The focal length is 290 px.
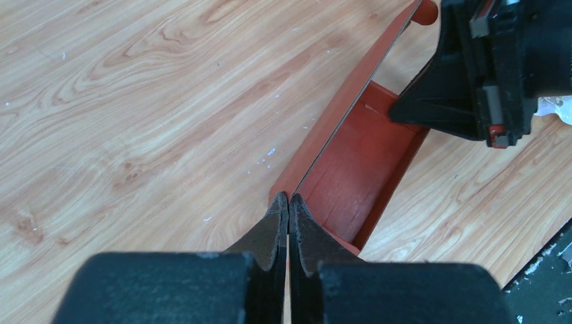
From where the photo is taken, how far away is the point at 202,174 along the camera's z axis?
25.3 centimetres

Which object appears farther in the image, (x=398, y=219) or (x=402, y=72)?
(x=402, y=72)

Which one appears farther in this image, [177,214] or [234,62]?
[234,62]

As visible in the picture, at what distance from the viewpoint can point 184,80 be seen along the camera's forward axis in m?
0.272

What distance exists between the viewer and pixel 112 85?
10.59 inches

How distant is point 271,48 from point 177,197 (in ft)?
0.539

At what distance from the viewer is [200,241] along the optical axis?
0.240 metres

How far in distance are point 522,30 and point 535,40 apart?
0.012 metres

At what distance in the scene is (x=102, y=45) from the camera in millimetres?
278

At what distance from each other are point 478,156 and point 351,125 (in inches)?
4.79

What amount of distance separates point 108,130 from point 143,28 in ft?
0.352

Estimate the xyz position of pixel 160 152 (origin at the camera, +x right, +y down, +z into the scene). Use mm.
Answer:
(-115, -11, 256)

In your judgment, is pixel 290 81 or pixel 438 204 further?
pixel 290 81

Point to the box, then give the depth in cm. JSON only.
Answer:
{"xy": [357, 155], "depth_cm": 25.5}

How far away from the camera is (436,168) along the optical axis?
26.1 cm

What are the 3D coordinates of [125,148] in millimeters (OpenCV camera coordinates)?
(-146, -15, 256)

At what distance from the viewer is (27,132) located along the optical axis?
0.839ft

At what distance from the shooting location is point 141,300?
0.030 metres
